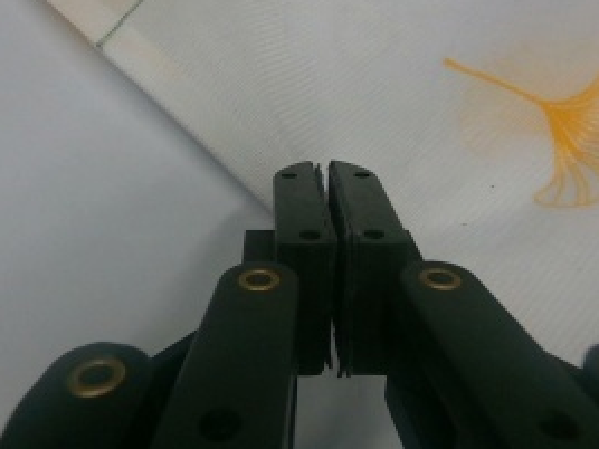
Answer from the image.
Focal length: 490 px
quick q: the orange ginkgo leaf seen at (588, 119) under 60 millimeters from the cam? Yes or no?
No

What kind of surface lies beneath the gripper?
A plain white or light grey surface, partly covered by a whitish textured cloth or mat.

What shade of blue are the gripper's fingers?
They're black, not blue.

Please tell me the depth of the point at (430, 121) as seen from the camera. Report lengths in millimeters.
130 millimeters

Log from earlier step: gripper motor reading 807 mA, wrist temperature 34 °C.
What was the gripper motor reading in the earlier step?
807 mA

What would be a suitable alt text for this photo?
A closed black gripper points down at a pale cloth or mat with a leaf design on it.

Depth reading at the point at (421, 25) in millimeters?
148 millimeters

